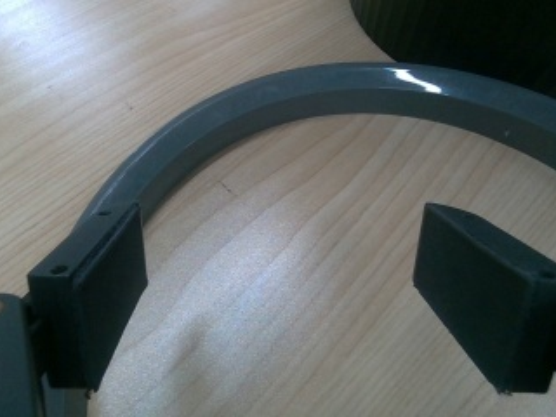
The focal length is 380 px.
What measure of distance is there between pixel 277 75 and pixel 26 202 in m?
0.130

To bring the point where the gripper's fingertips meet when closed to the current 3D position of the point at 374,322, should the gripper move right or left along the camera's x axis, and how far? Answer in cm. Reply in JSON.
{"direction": "right", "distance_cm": 3.5}

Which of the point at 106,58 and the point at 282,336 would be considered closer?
the point at 282,336

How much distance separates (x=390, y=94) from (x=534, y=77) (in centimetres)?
6.5

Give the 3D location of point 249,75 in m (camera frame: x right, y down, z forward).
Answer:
(-0.016, -0.074, 0.209)

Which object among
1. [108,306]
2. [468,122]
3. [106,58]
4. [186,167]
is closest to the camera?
[108,306]

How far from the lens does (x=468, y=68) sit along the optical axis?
0.195 metres

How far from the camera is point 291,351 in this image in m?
0.135

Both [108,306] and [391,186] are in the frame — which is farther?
[391,186]

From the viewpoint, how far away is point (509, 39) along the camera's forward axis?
176 mm

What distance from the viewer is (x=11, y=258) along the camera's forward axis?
14.6 centimetres

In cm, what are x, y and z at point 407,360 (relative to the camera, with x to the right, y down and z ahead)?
(4.5, 5.3, 13.6)

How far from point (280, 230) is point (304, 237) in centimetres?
1.1

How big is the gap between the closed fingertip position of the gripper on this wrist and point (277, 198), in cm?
5.5

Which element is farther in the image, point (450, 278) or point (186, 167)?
point (186, 167)

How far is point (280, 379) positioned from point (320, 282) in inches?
1.53

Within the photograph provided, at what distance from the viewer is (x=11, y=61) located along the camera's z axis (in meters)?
0.207

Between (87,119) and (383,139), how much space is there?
5.89 inches

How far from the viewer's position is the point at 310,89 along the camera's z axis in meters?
0.185

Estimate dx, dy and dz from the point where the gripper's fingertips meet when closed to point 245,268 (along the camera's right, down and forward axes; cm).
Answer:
(-1.3, 1.6, 3.6)

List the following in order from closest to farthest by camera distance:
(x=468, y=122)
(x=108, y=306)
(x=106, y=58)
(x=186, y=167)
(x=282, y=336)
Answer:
1. (x=108, y=306)
2. (x=282, y=336)
3. (x=186, y=167)
4. (x=468, y=122)
5. (x=106, y=58)

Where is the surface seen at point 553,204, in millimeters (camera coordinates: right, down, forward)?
(120, -2, 174)

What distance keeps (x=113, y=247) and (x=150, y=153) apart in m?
0.088

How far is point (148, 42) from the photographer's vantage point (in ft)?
0.724

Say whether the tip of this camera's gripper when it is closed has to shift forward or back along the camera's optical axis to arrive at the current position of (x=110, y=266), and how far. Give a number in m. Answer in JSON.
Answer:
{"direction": "back", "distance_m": 0.036}

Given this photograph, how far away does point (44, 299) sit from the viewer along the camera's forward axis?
6.4 centimetres

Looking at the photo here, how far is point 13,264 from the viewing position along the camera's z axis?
144 millimetres
